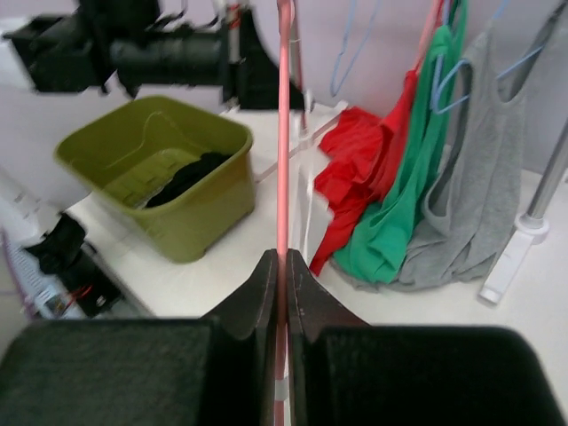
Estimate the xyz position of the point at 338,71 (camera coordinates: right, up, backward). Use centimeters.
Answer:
(14.5, 39.6, -93.6)

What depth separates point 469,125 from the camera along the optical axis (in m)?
0.434

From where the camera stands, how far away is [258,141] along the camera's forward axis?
91.5 centimetres

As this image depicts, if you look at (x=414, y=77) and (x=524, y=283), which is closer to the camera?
(x=414, y=77)

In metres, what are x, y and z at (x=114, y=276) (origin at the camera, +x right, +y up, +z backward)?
(-0.326, -0.113, -0.659)

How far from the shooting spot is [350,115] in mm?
891

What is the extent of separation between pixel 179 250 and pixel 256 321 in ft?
1.886

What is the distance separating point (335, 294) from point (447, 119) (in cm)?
31.4

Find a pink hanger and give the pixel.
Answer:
(283,133)

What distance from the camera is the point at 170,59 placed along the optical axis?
0.331 m

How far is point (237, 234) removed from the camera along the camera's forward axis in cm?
69.5

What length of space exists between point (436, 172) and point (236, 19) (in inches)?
13.99

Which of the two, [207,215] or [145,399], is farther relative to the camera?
[207,215]

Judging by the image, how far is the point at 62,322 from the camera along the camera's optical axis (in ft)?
0.113

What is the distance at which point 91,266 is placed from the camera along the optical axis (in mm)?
630

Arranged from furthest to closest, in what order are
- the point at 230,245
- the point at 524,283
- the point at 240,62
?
the point at 230,245, the point at 524,283, the point at 240,62

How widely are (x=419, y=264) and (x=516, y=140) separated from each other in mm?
236

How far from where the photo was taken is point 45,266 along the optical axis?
560mm
